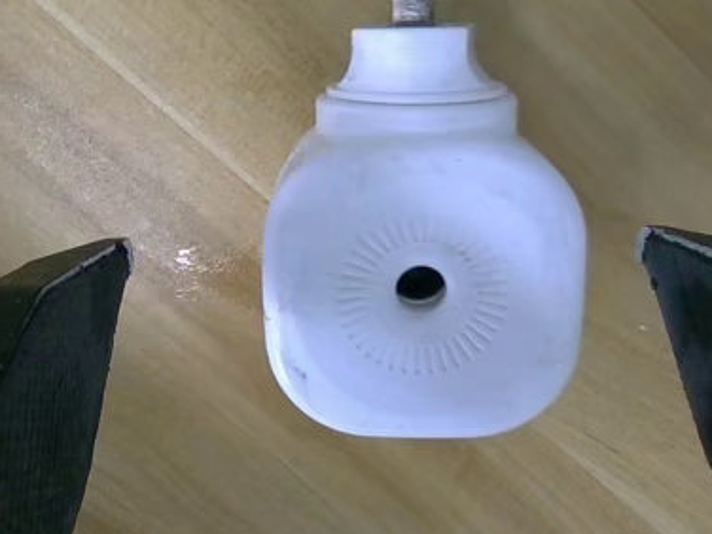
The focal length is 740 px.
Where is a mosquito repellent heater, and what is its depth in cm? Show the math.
Position in the image: (425, 288)
Edge pixels: (277, 186), (569, 186)
Span in the image = 569 - 277 = 292 px
Physical span ~ 4.3 cm
Distance = focal length * physical span / span in the image = 740 * 4.3 / 292 = 10.9 cm
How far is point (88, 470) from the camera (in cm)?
8.6
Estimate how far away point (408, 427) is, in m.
0.111
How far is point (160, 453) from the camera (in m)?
0.163
